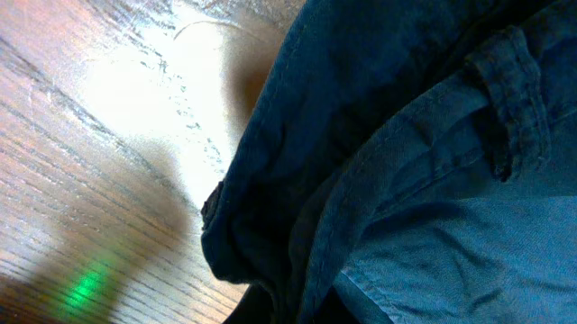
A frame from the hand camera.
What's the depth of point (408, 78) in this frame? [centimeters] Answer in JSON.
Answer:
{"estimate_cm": 9.0}
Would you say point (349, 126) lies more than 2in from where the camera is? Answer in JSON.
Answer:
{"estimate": true}
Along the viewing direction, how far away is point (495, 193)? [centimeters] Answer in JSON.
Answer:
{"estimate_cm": 10.4}
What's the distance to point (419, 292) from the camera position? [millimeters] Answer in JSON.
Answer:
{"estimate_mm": 128}
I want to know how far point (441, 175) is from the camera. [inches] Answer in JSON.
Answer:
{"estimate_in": 3.9}
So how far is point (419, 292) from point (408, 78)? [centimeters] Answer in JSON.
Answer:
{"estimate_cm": 9.4}
